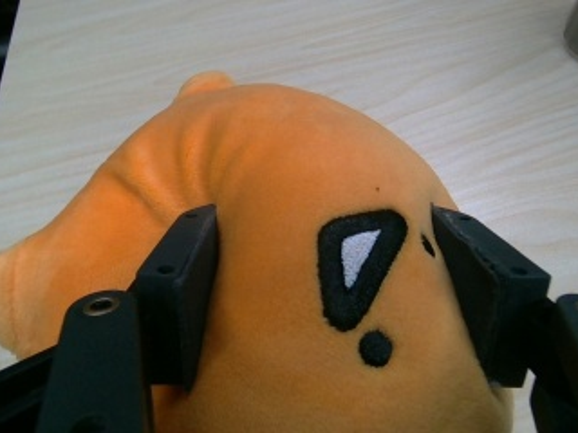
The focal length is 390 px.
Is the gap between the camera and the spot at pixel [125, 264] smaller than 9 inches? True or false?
True
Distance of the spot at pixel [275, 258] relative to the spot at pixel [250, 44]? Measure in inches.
8.8 inches
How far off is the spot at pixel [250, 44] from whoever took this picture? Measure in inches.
10.5 inches
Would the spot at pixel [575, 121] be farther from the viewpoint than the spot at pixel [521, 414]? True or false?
True
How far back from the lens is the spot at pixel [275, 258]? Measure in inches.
3.4 inches
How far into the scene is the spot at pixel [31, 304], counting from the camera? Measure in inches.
4.9 inches
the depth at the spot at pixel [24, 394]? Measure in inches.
2.5 inches
